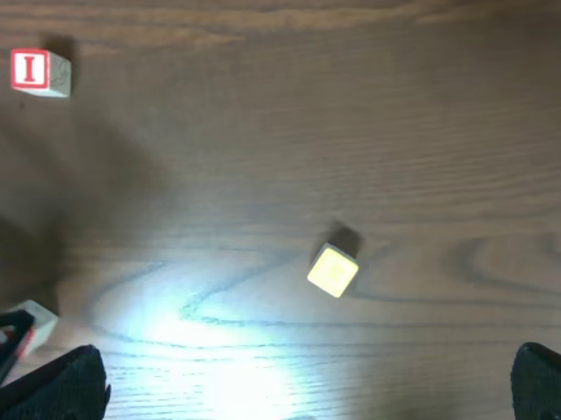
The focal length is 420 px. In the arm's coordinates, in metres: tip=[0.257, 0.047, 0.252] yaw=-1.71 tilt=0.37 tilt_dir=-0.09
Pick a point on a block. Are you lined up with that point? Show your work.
Block: at (40, 69)
Spot straight below the gripper: (310, 244)
Gap right in the picture ≈ -0.208 m
Gap up in the picture ≈ 0.136 m
Picture right, in the arm's axes = (cos(yaw), sin(yaw)) = (cos(-1.71), sin(-1.71)) = (-0.139, -0.990)
Picture up, in the arm's axes = (-sin(yaw), cos(yaw)) = (0.990, -0.139)
Move = gap right · picture right + gap up · picture up = -0.208 · (-0.139, -0.990) + 0.136 · (0.990, -0.139) = (0.164, 0.187) m
Goal = tip + move = (0.257, 0.047) + (0.164, 0.187) = (0.421, 0.234) m
Distance to move = √(0.164² + 0.187²) = 0.249 m
Lined up (within 0.02 m)? 0.249 ≥ 0.02, so no
